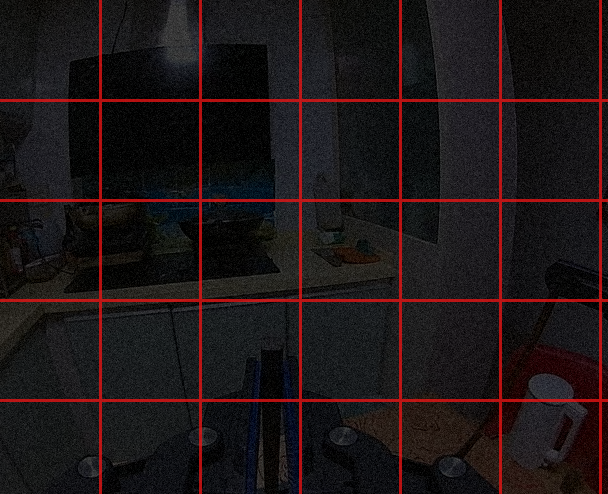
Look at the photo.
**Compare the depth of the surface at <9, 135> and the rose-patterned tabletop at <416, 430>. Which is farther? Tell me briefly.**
I'd go with the surface at <9, 135>.

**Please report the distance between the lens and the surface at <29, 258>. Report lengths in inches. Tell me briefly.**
That's 43.1 in.

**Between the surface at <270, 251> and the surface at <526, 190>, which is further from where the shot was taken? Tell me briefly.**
The surface at <526, 190> lies farther out.

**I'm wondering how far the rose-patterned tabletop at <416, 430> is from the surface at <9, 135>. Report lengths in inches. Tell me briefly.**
69.1 in

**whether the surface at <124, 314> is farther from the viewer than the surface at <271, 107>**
Nope

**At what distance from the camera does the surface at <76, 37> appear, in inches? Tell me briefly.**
Roughly 45.3 in.

